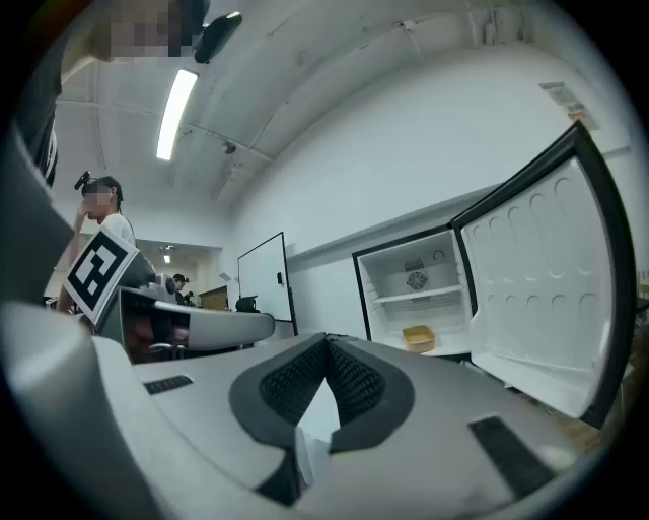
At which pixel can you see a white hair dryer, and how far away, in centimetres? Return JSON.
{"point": null, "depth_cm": null}
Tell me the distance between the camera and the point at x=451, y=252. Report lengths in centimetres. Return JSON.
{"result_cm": 56.1}
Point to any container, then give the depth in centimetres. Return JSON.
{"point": [418, 337], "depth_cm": 57.6}
